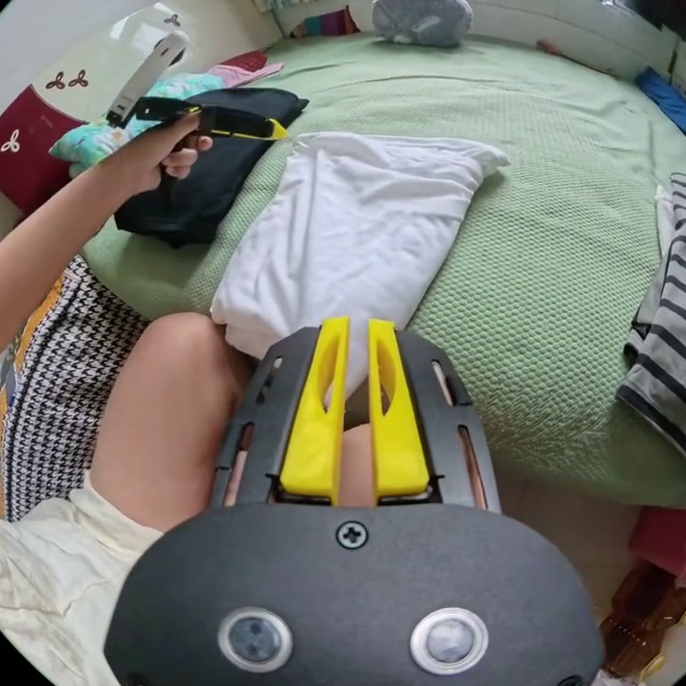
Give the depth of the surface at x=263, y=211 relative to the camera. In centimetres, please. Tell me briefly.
From the viewpoint of this photo, the surface at x=263, y=211 is 32.2cm away.

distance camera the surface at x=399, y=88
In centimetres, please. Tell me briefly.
The surface at x=399, y=88 is at a depth of 39.7cm.

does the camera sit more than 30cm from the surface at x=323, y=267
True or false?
false

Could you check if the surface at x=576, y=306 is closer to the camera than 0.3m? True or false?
true

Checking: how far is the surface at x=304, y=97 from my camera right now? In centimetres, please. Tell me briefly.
The range from the camera to the surface at x=304, y=97 is 45.6cm.

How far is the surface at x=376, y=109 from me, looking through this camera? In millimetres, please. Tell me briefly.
The surface at x=376, y=109 has a depth from the camera of 370mm.

